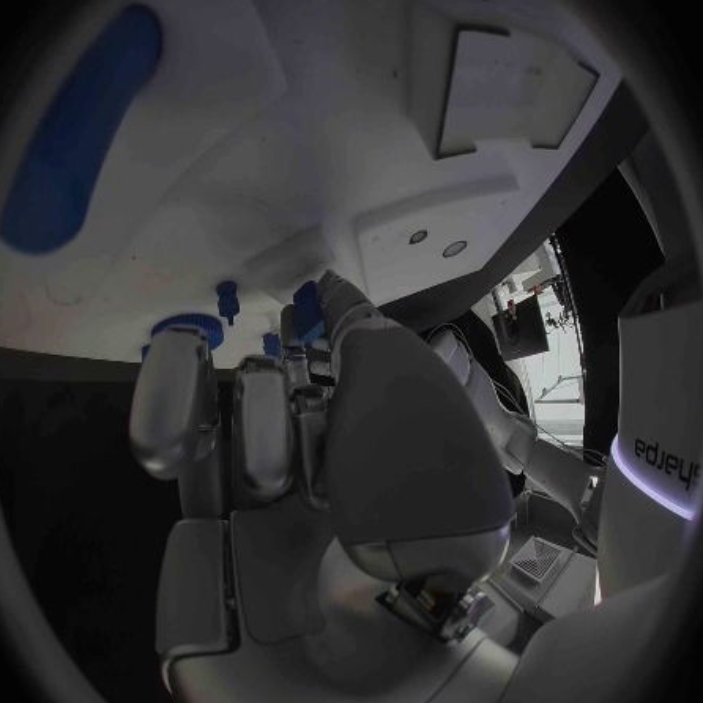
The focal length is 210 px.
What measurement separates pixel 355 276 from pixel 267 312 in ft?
0.27

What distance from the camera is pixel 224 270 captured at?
0.11m

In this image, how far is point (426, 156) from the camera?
0.08 m

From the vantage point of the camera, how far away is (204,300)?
12.1cm

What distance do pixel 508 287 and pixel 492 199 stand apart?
1523 millimetres

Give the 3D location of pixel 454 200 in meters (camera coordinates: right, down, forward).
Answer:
(0.061, -0.070, 0.105)

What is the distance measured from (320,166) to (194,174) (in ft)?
0.16

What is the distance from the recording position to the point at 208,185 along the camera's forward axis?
59 millimetres

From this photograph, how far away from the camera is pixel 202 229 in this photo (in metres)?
0.07

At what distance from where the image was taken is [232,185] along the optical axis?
0.212 feet

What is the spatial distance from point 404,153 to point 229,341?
0.20 m

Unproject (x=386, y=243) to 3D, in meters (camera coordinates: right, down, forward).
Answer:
(0.023, -0.056, 0.130)

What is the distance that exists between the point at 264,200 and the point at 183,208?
3.4 centimetres

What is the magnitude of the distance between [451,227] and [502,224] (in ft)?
0.21

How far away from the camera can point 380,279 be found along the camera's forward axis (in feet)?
0.59

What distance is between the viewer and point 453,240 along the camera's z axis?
0.482 ft

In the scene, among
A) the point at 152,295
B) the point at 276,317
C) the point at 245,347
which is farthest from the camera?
the point at 245,347

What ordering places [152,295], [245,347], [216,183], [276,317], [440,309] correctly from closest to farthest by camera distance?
[216,183], [152,295], [276,317], [245,347], [440,309]

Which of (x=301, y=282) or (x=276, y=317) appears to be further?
(x=276, y=317)

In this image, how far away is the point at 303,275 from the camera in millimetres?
133

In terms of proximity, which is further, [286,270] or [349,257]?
[349,257]

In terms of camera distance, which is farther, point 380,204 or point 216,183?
point 380,204

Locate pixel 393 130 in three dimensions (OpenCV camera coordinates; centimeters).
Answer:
(1.8, -7.1, 6.7)
